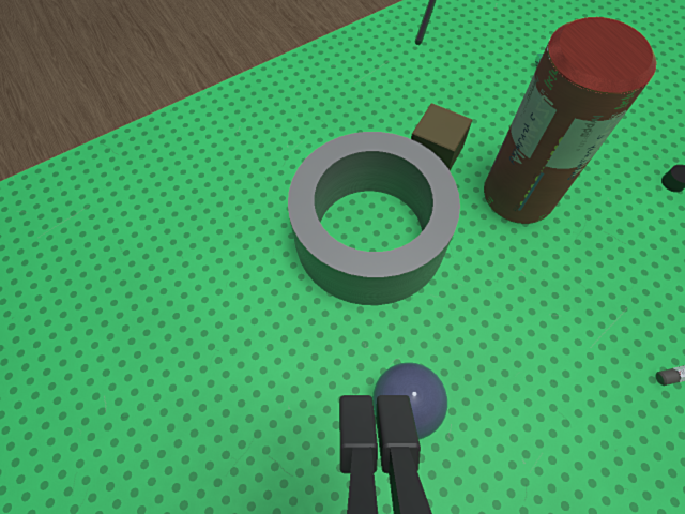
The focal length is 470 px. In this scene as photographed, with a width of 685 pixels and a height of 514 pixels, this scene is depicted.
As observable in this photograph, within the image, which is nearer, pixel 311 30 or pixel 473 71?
pixel 473 71

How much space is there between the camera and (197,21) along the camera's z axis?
58.78 inches

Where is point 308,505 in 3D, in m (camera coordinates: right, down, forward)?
(-0.019, 0.141, 0.264)

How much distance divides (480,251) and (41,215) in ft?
1.069

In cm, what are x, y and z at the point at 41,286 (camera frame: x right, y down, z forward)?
(-21.0, 2.0, 32.5)

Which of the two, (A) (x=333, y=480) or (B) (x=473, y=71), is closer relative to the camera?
(A) (x=333, y=480)

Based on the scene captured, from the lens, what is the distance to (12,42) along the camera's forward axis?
4.790 feet

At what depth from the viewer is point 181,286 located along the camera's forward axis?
0.324 m

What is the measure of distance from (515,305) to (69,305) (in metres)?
0.303

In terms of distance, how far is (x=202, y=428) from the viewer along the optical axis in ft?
0.928

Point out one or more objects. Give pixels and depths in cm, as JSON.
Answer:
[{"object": "ball", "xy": [420, 393], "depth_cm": 24.9}, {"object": "can", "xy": [567, 115], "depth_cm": 24.4}, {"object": "cap", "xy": [674, 179], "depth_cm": 34.5}, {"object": "cube", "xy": [442, 133], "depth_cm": 33.8}]

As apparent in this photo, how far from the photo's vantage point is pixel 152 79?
138.4 cm

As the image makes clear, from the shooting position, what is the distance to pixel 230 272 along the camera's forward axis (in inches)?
12.92

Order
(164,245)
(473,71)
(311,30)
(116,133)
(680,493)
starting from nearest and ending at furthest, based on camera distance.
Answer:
(680,493) → (164,245) → (116,133) → (473,71) → (311,30)

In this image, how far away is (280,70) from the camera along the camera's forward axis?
1.357 ft

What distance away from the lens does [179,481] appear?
0.270 metres

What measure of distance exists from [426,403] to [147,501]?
16.9 cm

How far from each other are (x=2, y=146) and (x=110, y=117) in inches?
11.56
